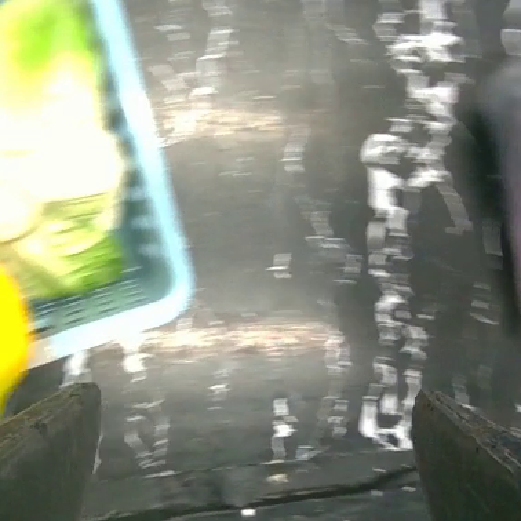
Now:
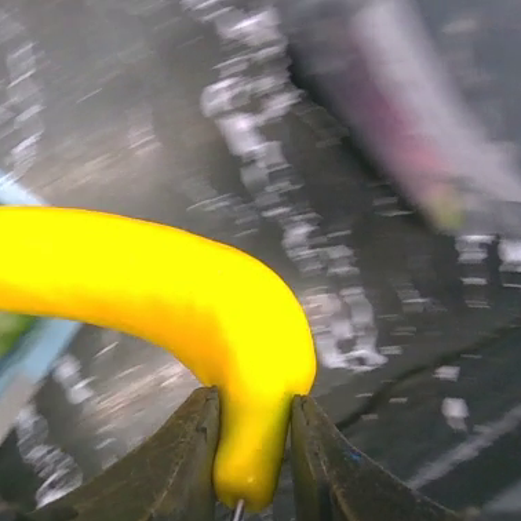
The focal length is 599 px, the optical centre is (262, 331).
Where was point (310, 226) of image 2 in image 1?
[401, 299]
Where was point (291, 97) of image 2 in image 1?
[437, 175]
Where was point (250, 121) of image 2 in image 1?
[393, 182]
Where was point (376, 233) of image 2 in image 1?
[457, 330]
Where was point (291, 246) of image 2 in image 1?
[381, 310]
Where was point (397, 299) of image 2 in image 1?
[451, 398]
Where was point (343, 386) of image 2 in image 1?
[367, 455]
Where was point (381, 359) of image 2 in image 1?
[409, 444]
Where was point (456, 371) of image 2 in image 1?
hidden
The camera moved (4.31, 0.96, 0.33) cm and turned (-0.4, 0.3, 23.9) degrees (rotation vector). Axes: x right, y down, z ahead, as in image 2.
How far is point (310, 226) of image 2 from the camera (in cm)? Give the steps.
Match in image 1: (401, 299)
Lens distortion: small
With the camera's turn undone = (401, 299) rotated by (0.4, -0.3, -23.9) degrees = (372, 242)
Disparity in x = 372 − 310 = 62 px
Pixels from centre = 372 − 262 = 110 px
Depth = (focal length × move right − pixels from centre × move ahead) ÷ disparity = (599 × 4.31 − 110 × 0.33) ÷ 62 = (2581.69 − 36.3) ÷ 62 = 2545.39 ÷ 62 = 41.1 cm
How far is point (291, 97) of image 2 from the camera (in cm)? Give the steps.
Match in image 1: (437, 175)
Lens distortion: small
With the camera's turn undone = (437, 175) rotated by (0.4, -0.3, -23.9) degrees = (355, 114)
Disparity in x = 355 − 291 = 64 px
Pixels from centre = 355 − 262 = 93 px
Depth = (focal length × move right − pixels from centre × move ahead) ÷ disparity = (599 × 4.31 − 93 × 0.33) ÷ 64 = (2581.69 − 30.69) ÷ 64 = 2551 ÷ 64 = 39.9 cm
